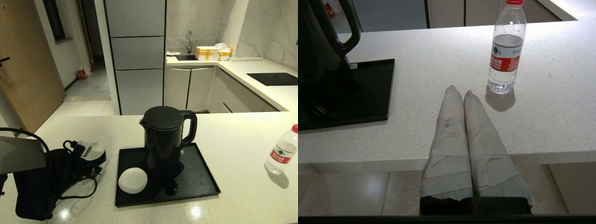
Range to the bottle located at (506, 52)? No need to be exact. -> around 397 mm
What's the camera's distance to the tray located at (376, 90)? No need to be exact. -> around 491 mm
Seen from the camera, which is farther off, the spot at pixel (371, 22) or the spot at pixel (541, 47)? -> the spot at pixel (371, 22)
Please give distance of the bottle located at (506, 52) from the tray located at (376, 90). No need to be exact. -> around 314 mm
